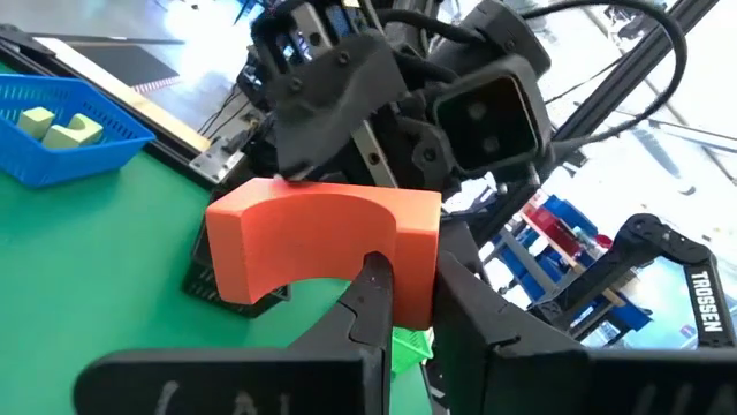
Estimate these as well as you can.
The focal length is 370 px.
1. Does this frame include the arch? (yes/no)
yes
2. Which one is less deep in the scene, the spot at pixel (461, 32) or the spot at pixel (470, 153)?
Of the spot at pixel (461, 32) and the spot at pixel (470, 153), the lower depth value goes to the spot at pixel (470, 153).
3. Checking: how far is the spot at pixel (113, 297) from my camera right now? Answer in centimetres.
The distance between the camera and the spot at pixel (113, 297) comes out to 32.8 centimetres.
